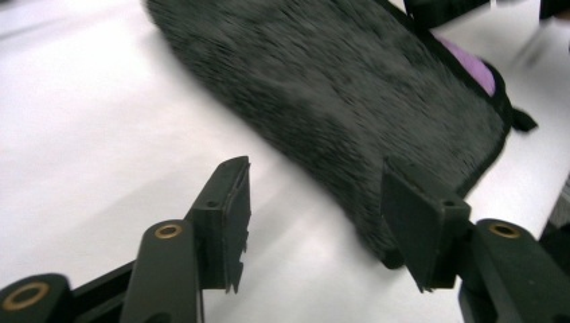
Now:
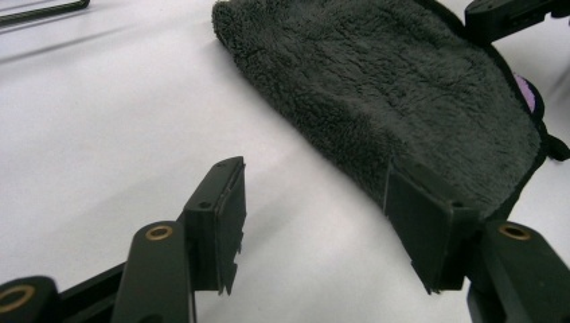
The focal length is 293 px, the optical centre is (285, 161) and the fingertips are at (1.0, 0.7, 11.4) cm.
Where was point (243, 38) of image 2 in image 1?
[174, 26]
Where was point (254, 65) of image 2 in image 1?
[191, 54]
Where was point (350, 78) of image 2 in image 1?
[294, 63]
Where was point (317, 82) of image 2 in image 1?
[259, 69]
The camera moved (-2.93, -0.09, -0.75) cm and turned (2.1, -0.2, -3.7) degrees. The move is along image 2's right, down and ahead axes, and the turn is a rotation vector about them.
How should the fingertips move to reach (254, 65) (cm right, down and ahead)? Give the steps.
Same point in image 1: (191, 54)
Lens distortion: small
With the camera's turn undone = (191, 54) rotated by (-2.1, 0.2, 3.7) degrees = (200, 60)
Parallax in x = 200 - 254 = -54 px
Pixels from centre = 200 - 285 = -85 px
Depth = (focal length * move right - pixels from centre * move ahead) / parallax = (293 * (-2.93) - (-85) * (-0.75)) / (-54) = (-858.49 - 63.75) / (-54) = -922.24 / (-54) = 17.1 cm
Right of the camera = (x - centre x) * depth / focal length = (254 - 285) * 17.1 / 293 = -1.8 cm
Down from the camera = (y - centre y) * depth / focal length = (65 - 161) * 17.1 / 293 = -5.6 cm
From the fingertips = (right, down, depth) - fingertips = (-1.8, -5.6, 17.1) - (1.0, 0.7, 11.4) = (-2.8, -6.3, 5.7) cm
Would closing now pinch that exact spot? no
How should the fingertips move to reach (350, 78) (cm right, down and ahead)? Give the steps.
Same point in image 1: (294, 63)
Lens distortion: small
With the camera's turn undone = (294, 63) rotated by (-2.1, 0.2, 3.7) degrees = (301, 76)
Parallax in x = 301 - 350 = -49 px
Pixels from centre = 301 - 285 = 16 px
Depth = (focal length * move right - pixels from centre * move ahead) / parallax = (293 * (-2.93) - 16 * (-0.75)) / (-49) = (-858.49 - (-12)) / (-49) = -846.49 / (-49) = 17.3 cm
Right of the camera = (x - centre x) * depth / focal length = (350 - 285) * 17.3 / 293 = 3.8 cm
Down from the camera = (y - centre y) * depth / focal length = (78 - 161) * 17.3 / 293 = -4.9 cm
From the fingertips = (right, down, depth) - fingertips = (3.8, -4.9, 17.3) - (1.0, 0.7, 11.4) = (2.8, -5.6, 5.9) cm
Would closing now pinch that exact spot? no
